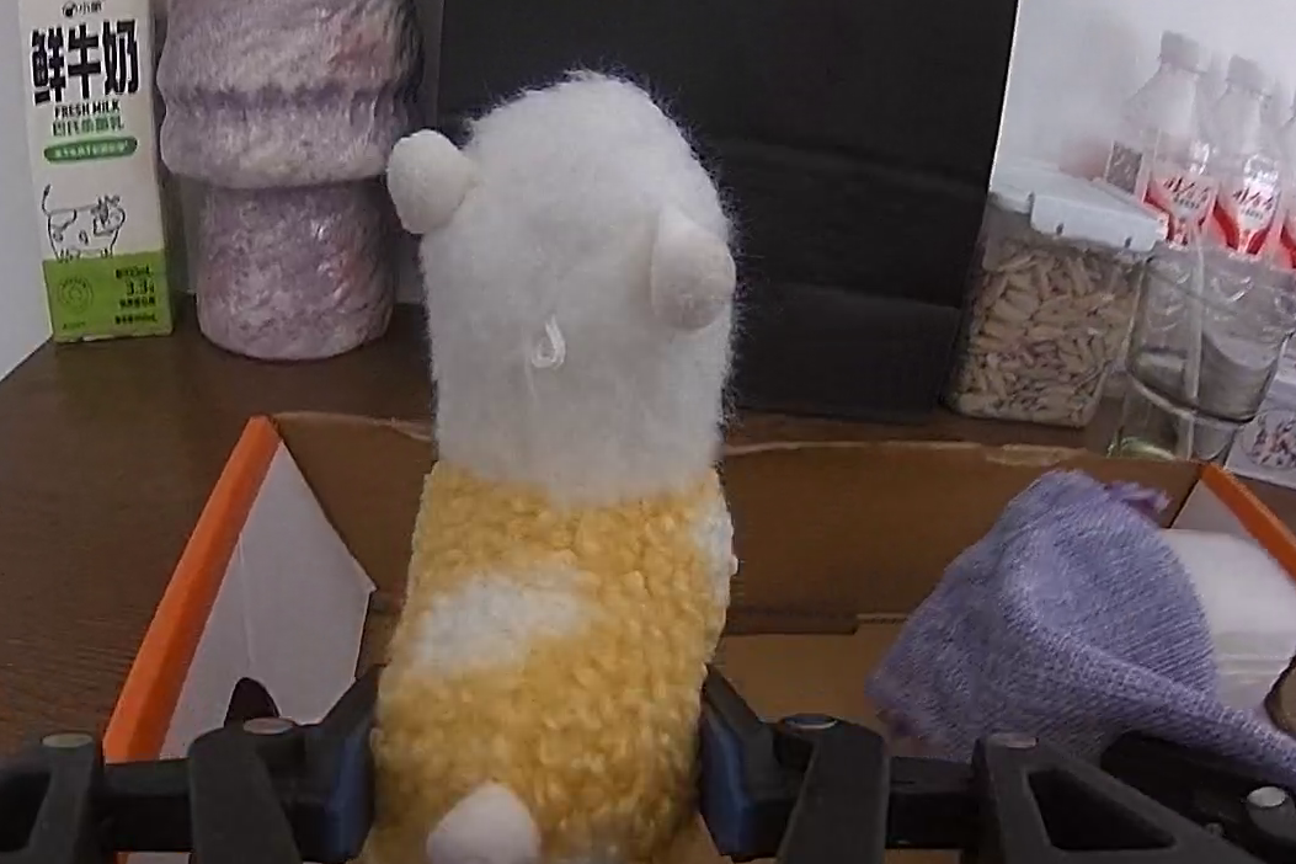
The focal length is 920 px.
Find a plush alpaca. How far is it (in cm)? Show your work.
Position in the image: (569, 521)
Opposite edges: (420, 497), (726, 507)
Size in pixels = sqrt((726 - 420)**2 + (507 - 497)**2) = 306 px
Real size ~ 4.8 cm
Distance = focal length * real size / size in pixels = 920 * 4.8 / 306 = 14.4 cm
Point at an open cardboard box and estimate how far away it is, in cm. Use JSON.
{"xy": [193, 582], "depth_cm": 19.0}
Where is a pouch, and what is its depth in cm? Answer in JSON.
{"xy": [1061, 632], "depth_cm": 17.5}
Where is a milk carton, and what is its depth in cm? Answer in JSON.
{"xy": [95, 127], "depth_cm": 40.4}
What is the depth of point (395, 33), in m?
0.388
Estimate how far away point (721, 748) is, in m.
0.112
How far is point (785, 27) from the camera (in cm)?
35.1
